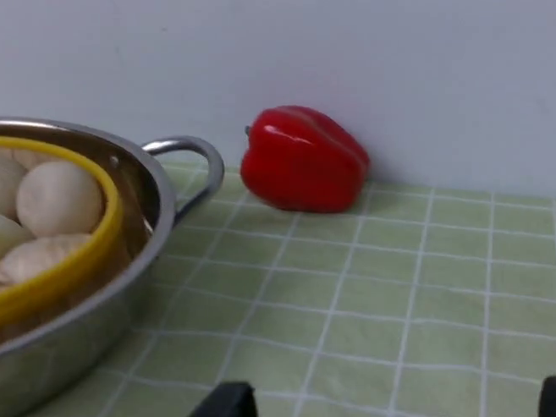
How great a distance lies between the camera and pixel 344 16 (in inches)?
21.46

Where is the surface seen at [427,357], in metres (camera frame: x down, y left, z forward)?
(0.082, -0.082, 0.415)

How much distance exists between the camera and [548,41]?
0.509 metres

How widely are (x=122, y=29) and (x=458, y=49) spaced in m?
0.253

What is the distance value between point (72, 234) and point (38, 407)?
86mm

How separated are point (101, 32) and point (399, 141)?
0.242 metres

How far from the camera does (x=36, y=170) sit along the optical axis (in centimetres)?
44.7

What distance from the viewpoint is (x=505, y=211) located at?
0.551m

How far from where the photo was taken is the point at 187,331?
1.452ft

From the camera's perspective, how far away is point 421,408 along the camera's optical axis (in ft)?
1.250

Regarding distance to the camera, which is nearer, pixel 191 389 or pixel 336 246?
pixel 191 389

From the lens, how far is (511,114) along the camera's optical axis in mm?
545

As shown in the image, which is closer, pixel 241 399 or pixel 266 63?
pixel 241 399

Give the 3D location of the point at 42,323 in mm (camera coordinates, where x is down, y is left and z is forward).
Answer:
(52, 104, 360)

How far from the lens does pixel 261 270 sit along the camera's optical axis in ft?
1.636

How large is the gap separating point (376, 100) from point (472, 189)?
0.103 m

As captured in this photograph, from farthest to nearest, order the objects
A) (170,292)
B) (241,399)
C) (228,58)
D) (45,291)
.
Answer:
(228,58) → (170,292) → (45,291) → (241,399)

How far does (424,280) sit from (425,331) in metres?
0.053

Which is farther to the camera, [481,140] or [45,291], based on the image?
[481,140]

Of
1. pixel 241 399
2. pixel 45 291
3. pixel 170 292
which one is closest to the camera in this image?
pixel 241 399

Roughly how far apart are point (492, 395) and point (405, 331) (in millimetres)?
69

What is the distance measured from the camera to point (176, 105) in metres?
0.628

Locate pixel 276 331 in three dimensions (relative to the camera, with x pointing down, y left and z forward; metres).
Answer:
(0.071, 0.001, 0.442)
